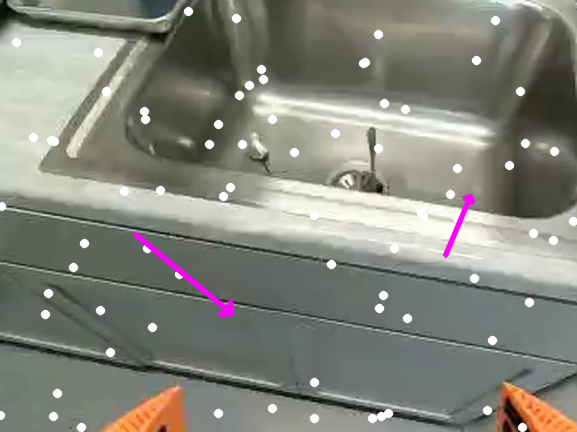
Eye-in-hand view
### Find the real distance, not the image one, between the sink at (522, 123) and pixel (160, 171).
Estimated: 0.562 meters.

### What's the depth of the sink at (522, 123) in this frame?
0.655 meters or so.

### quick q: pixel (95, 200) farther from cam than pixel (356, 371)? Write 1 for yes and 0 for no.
0

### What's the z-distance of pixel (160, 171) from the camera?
Around 0.464 meters.

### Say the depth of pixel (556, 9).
It's 0.606 meters away.

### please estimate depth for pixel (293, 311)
About 0.552 meters.

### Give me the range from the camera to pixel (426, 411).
Somewhere near 0.900 meters.

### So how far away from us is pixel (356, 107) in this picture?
0.802 meters, roughly.

